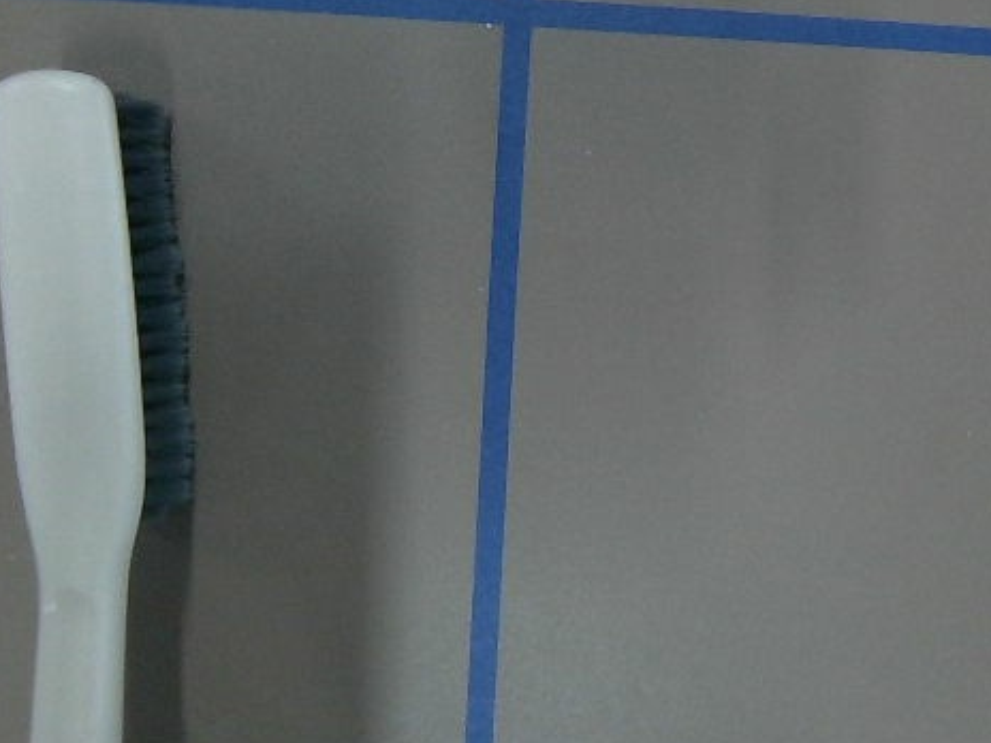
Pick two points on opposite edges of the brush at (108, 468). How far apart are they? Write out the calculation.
True size ~ 5.8 cm
Edge pixels: (18, 473), (190, 464)
Apparent size = sqrt((190 - 18)**2 + (473 - 464)**2) = 172 px
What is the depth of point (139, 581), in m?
0.350
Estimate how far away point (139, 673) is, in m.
0.351
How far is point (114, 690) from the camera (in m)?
0.290
